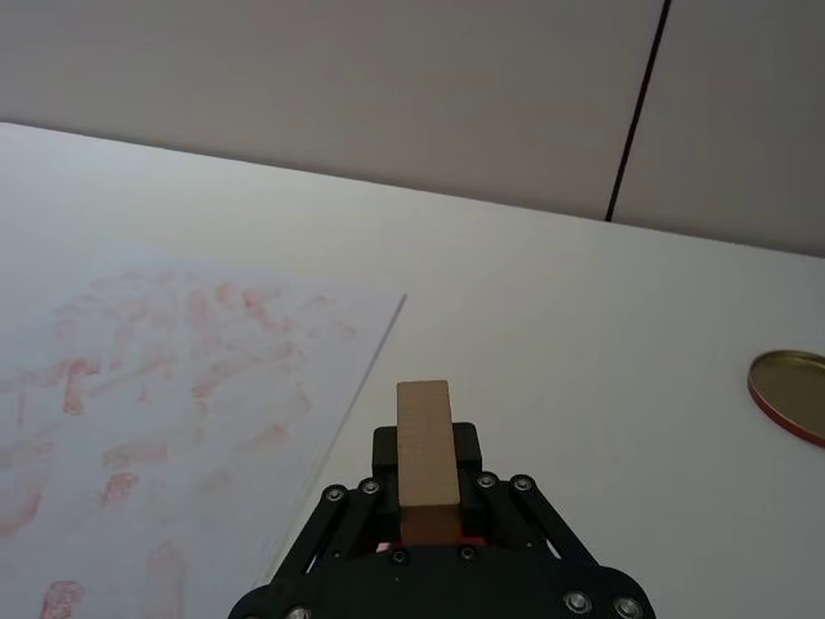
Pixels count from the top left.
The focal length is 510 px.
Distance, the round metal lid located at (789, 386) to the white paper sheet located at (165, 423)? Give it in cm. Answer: 32.2
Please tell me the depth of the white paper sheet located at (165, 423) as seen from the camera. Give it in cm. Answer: 24.3
